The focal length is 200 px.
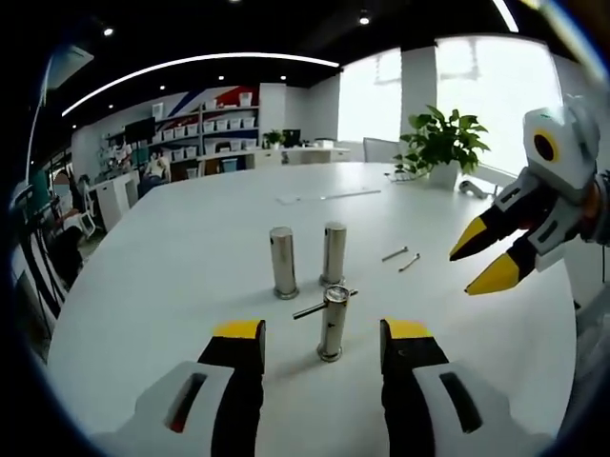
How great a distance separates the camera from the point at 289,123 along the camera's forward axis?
503.1cm

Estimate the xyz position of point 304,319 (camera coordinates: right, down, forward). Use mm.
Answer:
(-11, 72, 159)

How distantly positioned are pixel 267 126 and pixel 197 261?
5387 millimetres

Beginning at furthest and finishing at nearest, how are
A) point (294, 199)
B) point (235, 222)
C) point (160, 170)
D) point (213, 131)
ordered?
point (213, 131) → point (160, 170) → point (294, 199) → point (235, 222)

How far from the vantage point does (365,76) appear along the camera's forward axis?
305.0cm

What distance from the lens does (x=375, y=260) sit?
0.242 metres

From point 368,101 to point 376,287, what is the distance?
13.343 ft

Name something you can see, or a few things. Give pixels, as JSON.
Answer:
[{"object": "thin wire cotter pin", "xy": [312, 309]}]

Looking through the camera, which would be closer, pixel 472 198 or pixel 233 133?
pixel 472 198

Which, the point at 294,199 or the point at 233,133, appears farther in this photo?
the point at 233,133

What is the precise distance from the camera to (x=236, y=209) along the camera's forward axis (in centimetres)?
39.2

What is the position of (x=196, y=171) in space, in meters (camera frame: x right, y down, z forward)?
(-2.881, -1.466, 4.044)

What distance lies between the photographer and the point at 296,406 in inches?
3.55

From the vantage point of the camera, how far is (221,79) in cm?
369.2

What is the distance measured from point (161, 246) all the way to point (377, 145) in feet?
5.730

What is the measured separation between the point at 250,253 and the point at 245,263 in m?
0.022

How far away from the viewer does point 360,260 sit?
24.1 cm

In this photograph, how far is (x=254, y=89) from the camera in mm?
4231
